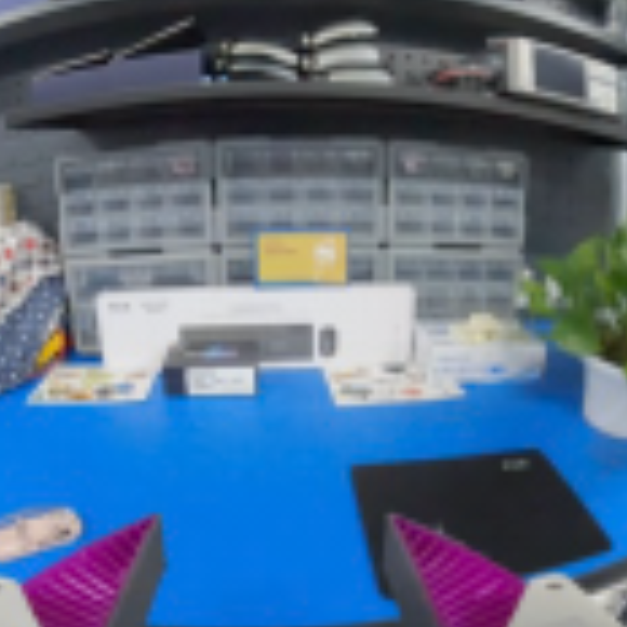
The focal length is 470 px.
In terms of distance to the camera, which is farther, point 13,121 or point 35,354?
point 35,354

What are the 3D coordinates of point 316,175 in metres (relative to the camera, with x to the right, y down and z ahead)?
(0.008, -0.237, 0.791)

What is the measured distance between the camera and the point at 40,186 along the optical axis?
0.885 meters

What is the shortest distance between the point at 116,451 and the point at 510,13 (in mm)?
974

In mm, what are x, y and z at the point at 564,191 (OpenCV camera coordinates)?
(613, -298, 1000)

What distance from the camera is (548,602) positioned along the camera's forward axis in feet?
0.273

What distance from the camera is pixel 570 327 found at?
22.58 inches

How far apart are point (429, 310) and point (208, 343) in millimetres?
415

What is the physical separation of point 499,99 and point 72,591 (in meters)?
0.752

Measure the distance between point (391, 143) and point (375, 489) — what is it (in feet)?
1.856

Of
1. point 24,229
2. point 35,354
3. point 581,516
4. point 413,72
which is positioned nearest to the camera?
point 581,516

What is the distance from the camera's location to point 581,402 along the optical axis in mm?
675

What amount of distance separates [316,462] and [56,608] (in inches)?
19.07

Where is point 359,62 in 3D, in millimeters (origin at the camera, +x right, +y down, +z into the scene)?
(84, -412, 696)

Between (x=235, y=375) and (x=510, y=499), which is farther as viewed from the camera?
(x=235, y=375)

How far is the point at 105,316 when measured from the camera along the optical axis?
2.463ft

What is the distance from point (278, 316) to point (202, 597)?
19.67 inches

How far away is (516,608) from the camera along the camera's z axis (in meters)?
0.085

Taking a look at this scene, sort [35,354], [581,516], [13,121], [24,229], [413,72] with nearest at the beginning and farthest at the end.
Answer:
[581,516] → [13,121] → [35,354] → [24,229] → [413,72]

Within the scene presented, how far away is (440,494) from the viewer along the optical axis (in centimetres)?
48.1

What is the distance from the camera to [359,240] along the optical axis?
2.710 feet

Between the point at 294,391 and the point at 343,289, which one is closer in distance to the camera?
the point at 294,391

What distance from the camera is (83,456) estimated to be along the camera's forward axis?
53.5 centimetres
